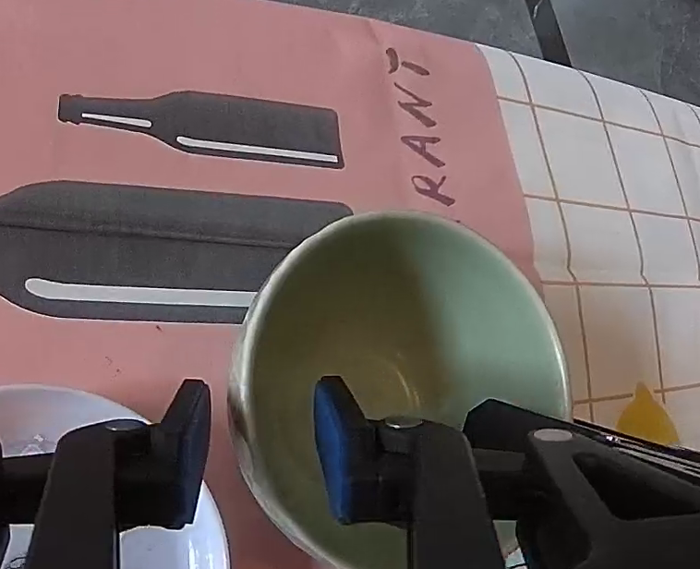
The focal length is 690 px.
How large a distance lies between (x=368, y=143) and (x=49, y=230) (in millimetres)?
118

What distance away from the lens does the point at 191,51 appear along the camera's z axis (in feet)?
0.74

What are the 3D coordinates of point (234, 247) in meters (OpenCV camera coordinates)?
(-0.036, -0.012, 0.212)

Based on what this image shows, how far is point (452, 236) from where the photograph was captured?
0.18m

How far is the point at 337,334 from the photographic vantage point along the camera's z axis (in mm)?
181

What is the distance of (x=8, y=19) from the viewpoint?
199 millimetres

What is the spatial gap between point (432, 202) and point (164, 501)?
0.573 feet

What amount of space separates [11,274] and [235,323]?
0.07 metres

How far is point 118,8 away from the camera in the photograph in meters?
0.22

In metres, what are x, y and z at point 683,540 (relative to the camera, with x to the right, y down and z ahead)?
(0.039, 0.030, 0.070)

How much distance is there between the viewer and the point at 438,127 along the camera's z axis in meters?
0.27

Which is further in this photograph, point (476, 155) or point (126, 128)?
point (476, 155)

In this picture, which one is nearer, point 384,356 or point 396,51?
point 384,356

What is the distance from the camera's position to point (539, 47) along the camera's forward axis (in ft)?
3.13

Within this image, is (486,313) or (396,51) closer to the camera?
(486,313)

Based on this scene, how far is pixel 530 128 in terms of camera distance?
0.29 meters

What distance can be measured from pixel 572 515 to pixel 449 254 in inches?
4.34

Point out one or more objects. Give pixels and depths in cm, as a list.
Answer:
- green bowl (403, 325): 19.0 cm
